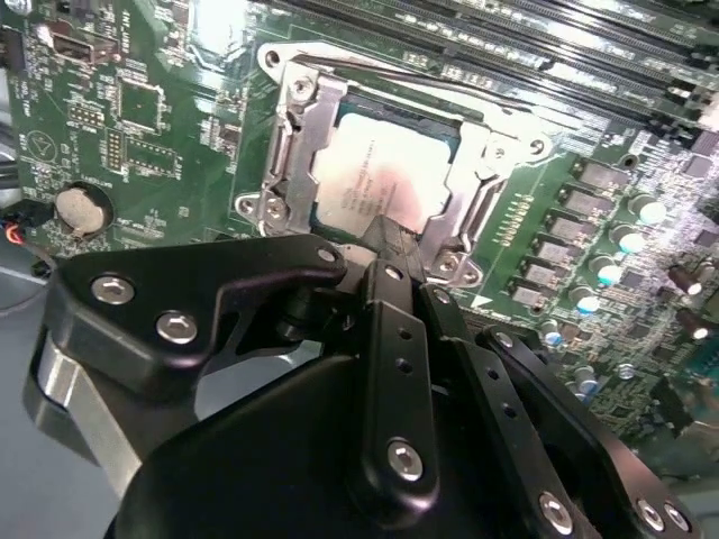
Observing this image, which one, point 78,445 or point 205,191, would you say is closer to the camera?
point 78,445

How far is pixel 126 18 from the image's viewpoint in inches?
5.87

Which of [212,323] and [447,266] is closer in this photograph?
[212,323]

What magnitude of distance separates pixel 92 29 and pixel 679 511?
0.211m

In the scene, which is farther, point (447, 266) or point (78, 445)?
point (447, 266)

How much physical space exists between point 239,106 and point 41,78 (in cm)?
7.6

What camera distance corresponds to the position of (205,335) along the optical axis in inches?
2.87

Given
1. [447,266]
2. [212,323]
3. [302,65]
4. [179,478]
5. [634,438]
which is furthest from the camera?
[634,438]

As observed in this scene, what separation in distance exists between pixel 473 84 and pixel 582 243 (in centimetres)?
7.4

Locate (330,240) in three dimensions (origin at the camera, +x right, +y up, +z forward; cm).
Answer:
(-1.1, 1.0, 17.5)

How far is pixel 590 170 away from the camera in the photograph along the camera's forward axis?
0.490 ft

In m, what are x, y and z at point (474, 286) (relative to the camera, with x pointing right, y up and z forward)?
(0.048, -0.009, 0.183)

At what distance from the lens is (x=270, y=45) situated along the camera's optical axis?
14.7 cm

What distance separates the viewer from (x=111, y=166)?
6.99 inches

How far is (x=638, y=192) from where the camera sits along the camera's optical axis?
0.517 ft

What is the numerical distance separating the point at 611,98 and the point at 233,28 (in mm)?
126

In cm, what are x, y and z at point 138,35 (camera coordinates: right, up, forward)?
(-7.5, 7.9, 15.1)

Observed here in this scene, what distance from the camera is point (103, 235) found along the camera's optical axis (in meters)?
0.195

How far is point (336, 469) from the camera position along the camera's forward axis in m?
0.066

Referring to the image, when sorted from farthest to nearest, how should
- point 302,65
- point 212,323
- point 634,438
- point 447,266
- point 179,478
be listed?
point 634,438, point 447,266, point 302,65, point 212,323, point 179,478

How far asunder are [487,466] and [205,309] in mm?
56

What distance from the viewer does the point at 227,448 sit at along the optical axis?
0.062 meters
